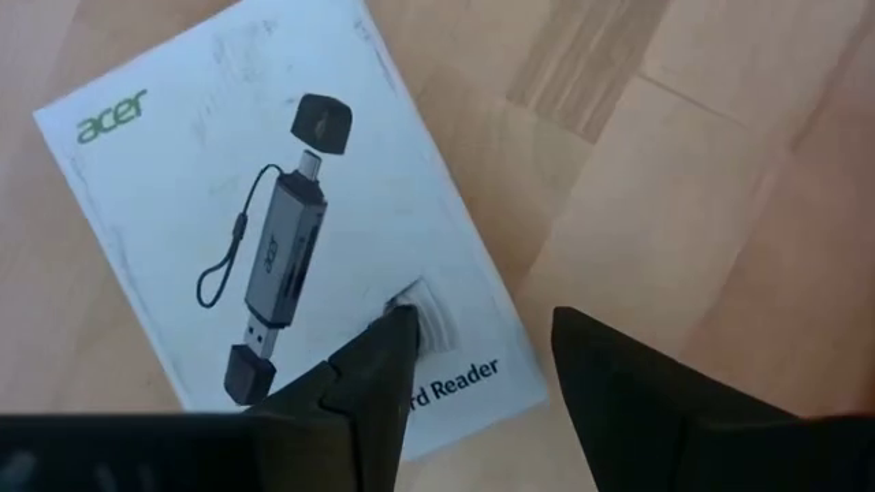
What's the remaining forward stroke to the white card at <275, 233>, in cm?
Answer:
1.1 cm
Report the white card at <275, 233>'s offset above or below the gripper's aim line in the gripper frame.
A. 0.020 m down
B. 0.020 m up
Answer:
B
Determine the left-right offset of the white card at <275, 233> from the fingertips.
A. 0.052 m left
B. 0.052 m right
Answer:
A
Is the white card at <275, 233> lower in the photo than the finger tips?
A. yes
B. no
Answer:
B
